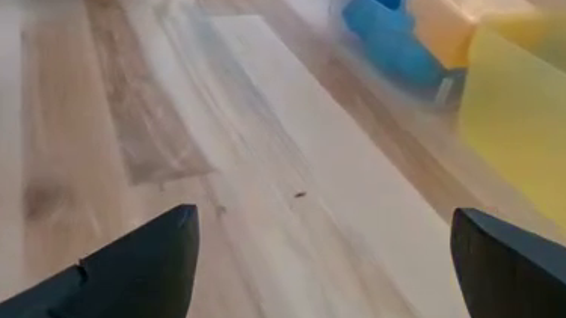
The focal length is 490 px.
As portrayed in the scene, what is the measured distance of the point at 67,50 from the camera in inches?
12.29

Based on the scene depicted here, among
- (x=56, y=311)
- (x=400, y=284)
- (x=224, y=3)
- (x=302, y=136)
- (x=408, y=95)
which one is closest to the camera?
(x=56, y=311)

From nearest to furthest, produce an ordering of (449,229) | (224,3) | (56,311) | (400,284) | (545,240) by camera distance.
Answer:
(56,311)
(545,240)
(400,284)
(449,229)
(224,3)

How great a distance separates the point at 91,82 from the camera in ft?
0.934

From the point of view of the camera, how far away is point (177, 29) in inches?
14.04

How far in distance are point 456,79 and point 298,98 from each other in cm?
9.6

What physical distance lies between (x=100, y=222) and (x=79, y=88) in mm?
110

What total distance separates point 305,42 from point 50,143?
202 mm

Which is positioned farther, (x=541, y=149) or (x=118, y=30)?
(x=118, y=30)

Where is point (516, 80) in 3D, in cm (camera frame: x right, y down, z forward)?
(11.3, -3.8, 23.6)

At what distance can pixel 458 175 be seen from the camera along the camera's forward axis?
0.259m

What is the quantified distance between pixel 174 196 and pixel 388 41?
17.9 cm

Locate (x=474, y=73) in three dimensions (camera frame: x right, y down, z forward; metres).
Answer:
(0.103, -0.046, 0.263)

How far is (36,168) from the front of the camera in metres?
0.222

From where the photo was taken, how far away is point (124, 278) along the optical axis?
71mm

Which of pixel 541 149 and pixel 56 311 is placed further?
pixel 541 149

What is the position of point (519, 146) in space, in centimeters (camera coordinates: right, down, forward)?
(11.9, -0.6, 24.6)

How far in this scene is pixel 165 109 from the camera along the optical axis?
0.273 m

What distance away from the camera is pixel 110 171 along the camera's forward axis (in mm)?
227

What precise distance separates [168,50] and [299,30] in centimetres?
10.9

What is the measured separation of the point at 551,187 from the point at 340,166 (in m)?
0.101

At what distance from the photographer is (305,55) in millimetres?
352

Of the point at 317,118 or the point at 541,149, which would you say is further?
the point at 317,118
